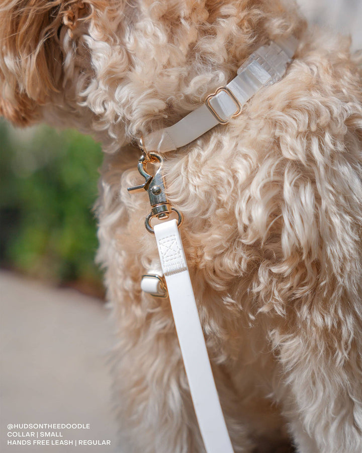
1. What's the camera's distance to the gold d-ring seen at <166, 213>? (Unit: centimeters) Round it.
48
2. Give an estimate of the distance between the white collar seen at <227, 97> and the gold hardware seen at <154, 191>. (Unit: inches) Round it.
4
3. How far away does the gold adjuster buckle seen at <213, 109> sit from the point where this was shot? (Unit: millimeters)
484
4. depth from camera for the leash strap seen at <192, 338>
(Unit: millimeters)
461
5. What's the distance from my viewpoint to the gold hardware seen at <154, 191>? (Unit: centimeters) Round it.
48
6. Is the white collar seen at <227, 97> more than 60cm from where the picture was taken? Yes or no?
No
